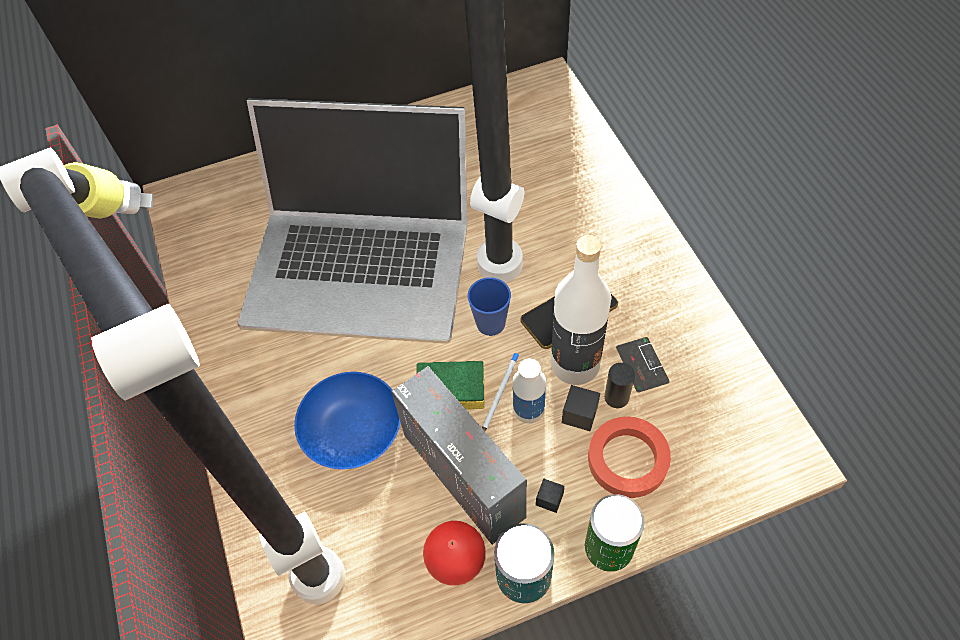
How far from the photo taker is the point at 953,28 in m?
2.796

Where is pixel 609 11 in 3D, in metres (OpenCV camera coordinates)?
(0.460, -1.097, 2.920)

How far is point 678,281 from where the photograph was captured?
52.76 inches

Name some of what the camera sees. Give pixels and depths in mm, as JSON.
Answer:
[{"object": "cube", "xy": [580, 408], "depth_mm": 1179}, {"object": "bottle", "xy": [580, 317], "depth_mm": 1089}]

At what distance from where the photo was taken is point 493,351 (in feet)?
4.218

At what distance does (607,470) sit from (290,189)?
708 mm

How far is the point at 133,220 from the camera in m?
2.502

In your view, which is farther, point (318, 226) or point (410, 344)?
point (318, 226)

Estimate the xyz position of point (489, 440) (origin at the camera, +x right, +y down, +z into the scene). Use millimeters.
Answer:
(12, 154, 1047)

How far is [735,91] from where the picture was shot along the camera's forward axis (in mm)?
2682

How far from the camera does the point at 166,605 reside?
105.2cm

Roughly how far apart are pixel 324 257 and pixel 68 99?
1932mm

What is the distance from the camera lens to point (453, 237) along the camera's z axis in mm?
1393

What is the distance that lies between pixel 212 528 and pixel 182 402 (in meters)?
0.870

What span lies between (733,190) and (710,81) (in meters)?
0.471

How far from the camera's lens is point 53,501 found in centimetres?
203.2

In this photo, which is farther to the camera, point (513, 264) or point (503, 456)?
point (513, 264)

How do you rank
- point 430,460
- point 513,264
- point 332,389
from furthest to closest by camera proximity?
point 513,264
point 332,389
point 430,460
